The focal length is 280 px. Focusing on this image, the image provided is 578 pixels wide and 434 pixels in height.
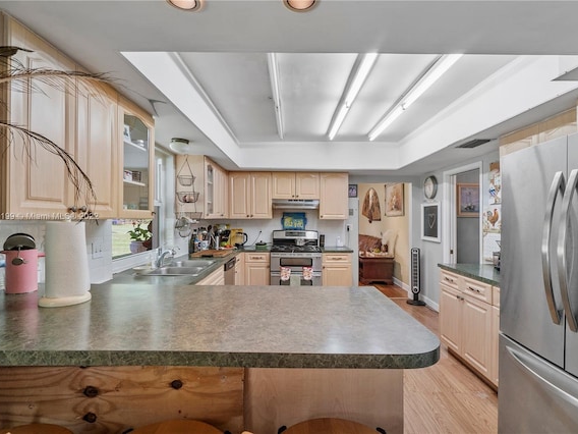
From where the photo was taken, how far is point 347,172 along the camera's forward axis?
15.1 ft

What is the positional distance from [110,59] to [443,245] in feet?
14.1

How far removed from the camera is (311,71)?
87.7 inches

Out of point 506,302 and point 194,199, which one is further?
point 194,199

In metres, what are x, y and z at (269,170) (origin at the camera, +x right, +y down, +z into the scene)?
(-0.32, -0.75, 4.55)

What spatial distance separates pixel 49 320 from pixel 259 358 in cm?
82

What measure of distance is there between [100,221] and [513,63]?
3.27 metres

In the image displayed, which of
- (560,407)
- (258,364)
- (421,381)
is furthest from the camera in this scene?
(421,381)

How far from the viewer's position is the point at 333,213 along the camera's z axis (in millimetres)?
4632

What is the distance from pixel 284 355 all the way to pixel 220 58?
204 cm

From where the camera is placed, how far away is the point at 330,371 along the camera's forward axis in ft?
3.33

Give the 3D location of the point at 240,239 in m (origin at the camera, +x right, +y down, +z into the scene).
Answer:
(-0.84, 0.40, 4.90)

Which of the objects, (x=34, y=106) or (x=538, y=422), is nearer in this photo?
(x=34, y=106)

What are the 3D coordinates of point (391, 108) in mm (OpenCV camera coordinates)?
(1066, -1127, 2900)

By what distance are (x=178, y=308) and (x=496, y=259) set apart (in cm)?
300

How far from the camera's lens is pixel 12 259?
1334 mm

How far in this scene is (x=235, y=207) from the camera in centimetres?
464

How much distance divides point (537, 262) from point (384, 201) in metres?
5.14

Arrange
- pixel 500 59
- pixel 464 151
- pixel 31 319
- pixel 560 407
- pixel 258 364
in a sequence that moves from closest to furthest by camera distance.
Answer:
1. pixel 258 364
2. pixel 31 319
3. pixel 560 407
4. pixel 500 59
5. pixel 464 151

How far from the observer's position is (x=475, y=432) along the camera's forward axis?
184 centimetres

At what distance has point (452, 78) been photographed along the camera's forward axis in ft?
7.50

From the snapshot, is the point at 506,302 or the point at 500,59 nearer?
the point at 506,302

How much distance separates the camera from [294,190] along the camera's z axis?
4.62 meters
